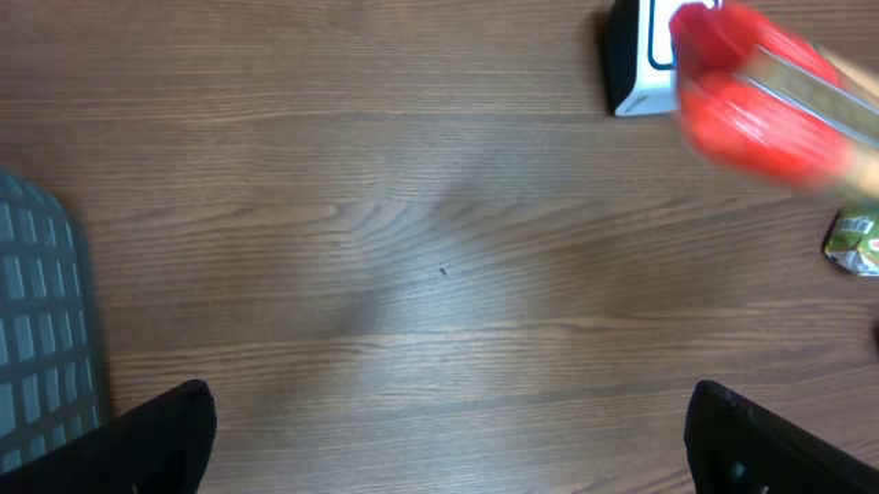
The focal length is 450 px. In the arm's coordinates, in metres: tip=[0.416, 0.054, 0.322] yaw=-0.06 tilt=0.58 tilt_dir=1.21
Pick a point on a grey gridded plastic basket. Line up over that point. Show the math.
Grey gridded plastic basket: at (52, 383)
Spot straight below the gripper: (371, 317)
Gap right in the picture ≈ -0.206 m
Gap up in the picture ≈ -0.037 m
Picture right, in the arm's axes = (cos(yaw), sin(yaw)) = (cos(-0.06), sin(-0.06)) = (0.998, -0.060)
Picture up, in the arm's axes = (-sin(yaw), cos(yaw)) = (0.060, 0.998)
Move = gap right × picture right + gap up × picture up = -0.206 × (0.998, -0.060) + (-0.037) × (0.060, 0.998) = (-0.208, -0.025) m
Target = tip + move = (0.416, 0.054) + (-0.208, -0.025) = (0.208, 0.029) m
Distance to move = √((-0.208)² + (-0.025)²) = 0.209 m
Lined up to begin with (within 0.02 m)? 0.209 ≥ 0.02, so no
